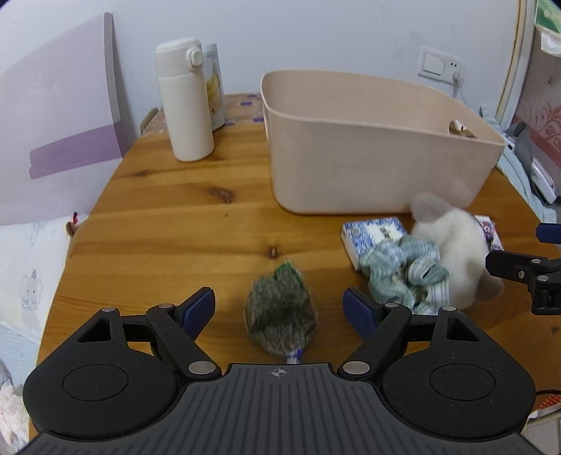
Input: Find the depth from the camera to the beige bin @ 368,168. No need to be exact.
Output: approximately 23 cm
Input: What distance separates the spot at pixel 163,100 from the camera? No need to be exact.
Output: approximately 30 cm
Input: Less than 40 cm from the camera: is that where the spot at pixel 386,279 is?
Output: yes
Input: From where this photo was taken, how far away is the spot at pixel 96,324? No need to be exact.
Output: approximately 7 cm
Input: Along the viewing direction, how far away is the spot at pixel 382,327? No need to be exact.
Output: approximately 8 cm
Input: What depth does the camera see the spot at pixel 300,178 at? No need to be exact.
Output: approximately 24 cm
